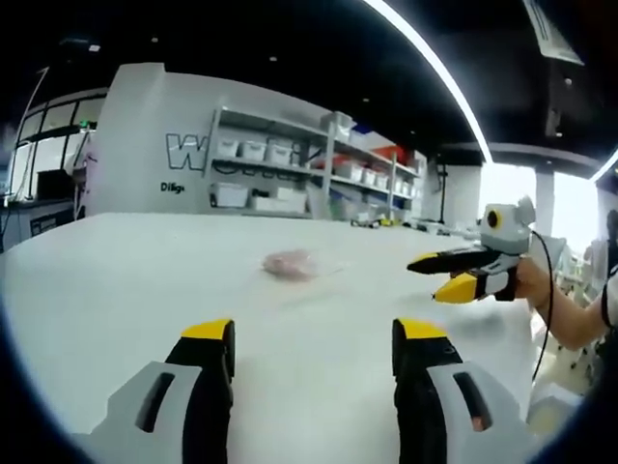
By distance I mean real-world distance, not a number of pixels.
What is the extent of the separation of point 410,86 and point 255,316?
12.480 feet

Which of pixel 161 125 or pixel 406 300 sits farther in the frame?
pixel 161 125

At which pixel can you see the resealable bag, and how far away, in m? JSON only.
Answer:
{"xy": [290, 263], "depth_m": 0.312}

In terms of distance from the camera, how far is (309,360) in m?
0.133

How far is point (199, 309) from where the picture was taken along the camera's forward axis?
17.2 cm

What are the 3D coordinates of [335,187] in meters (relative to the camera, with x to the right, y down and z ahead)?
(0.387, -0.823, 3.587)

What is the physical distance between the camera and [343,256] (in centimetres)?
46.9

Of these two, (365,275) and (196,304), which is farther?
(365,275)

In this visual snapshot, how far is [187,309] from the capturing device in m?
0.165

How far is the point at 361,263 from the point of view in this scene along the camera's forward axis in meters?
0.422

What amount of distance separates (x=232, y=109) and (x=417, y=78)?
9.150 feet

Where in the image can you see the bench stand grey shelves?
(309, 164)

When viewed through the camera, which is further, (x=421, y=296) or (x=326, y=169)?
(x=326, y=169)

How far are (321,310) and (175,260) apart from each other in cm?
25.0

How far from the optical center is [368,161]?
3.727 meters

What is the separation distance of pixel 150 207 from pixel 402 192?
14.558 ft

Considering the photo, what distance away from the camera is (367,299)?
25.3 cm

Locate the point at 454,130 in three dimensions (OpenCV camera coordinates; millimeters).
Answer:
(3081, -2263, 3301)

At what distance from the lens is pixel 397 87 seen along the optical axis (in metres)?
2.644
